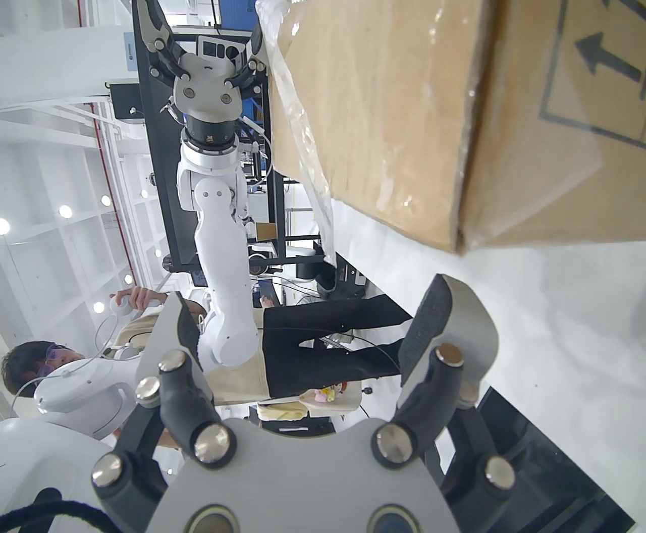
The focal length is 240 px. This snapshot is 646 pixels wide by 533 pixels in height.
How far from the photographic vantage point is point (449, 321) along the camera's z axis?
0.078m

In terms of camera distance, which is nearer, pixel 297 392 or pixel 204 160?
pixel 204 160

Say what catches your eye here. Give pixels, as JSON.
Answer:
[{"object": "box", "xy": [404, 126]}]

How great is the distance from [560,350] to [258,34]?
0.369 m

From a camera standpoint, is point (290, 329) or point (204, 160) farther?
point (290, 329)

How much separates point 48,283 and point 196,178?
4.414 m

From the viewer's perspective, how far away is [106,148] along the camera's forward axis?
3.929m

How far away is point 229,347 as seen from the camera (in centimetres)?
50.3

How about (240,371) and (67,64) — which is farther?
(67,64)

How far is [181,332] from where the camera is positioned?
96 millimetres

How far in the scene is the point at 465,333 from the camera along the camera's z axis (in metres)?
0.077

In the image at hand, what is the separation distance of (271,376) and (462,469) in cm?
91.0

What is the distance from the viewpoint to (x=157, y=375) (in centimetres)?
7.9

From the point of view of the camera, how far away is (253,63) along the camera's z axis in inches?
9.15

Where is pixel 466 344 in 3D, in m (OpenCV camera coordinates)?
(0.049, 0.024, 0.076)

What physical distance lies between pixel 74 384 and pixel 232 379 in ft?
1.645

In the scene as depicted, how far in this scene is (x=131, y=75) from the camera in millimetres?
2402

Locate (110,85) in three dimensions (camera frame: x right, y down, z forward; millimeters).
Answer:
(-2152, -2011, 2381)
